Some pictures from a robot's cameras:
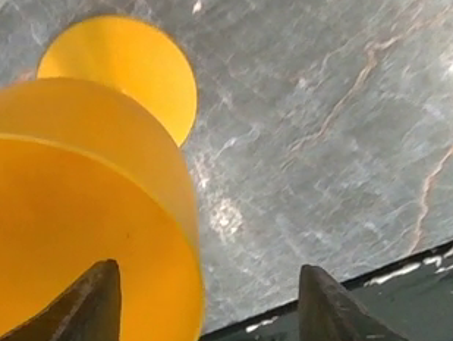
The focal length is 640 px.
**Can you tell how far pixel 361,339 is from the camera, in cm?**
roughly 9.7cm

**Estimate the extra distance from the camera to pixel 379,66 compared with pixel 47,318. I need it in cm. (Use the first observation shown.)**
roughly 18.6cm

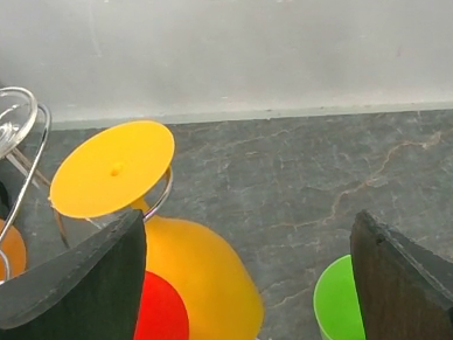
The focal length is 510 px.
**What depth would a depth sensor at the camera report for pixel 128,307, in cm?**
roughly 12.8cm

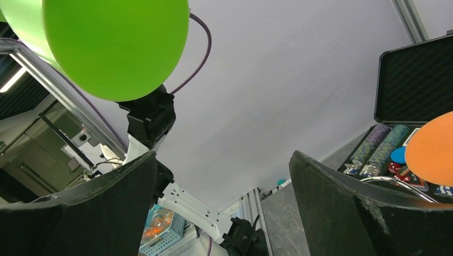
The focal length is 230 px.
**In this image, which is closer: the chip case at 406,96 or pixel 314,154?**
the chip case at 406,96

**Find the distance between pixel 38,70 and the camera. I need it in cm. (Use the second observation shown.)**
roughly 76.4cm

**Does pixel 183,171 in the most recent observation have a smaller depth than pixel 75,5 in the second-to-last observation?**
no

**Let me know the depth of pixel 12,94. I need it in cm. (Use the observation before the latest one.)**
roughly 34.0cm

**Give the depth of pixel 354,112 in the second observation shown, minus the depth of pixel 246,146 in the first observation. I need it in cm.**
40.6cm

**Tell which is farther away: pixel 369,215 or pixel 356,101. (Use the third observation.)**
pixel 356,101

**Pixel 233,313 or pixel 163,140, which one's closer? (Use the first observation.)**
pixel 163,140

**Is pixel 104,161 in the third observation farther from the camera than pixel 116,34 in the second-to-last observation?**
yes

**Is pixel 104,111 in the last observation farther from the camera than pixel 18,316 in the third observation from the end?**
yes

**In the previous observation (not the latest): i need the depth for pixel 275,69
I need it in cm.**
roughly 70.3cm

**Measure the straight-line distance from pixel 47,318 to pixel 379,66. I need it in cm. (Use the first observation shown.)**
roughly 22.3cm

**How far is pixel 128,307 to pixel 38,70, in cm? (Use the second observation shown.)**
roughly 70.9cm

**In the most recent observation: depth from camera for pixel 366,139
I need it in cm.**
roughly 63.5cm

